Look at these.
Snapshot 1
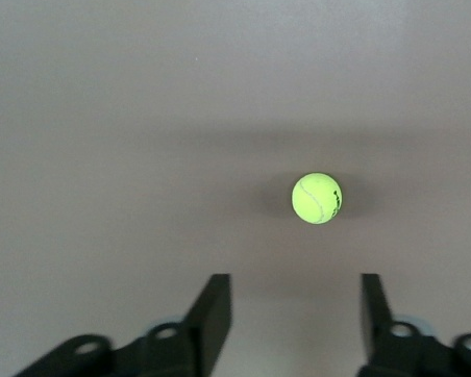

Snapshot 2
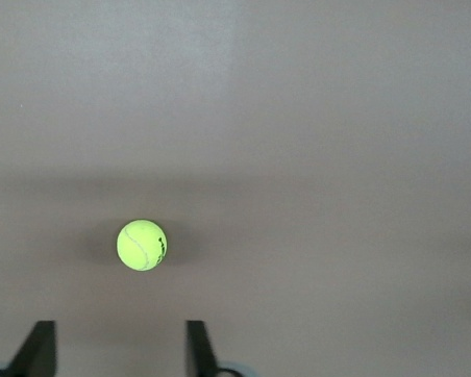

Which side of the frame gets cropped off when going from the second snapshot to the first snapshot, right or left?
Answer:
Right.
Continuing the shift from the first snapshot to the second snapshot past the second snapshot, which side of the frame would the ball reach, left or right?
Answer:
Left.
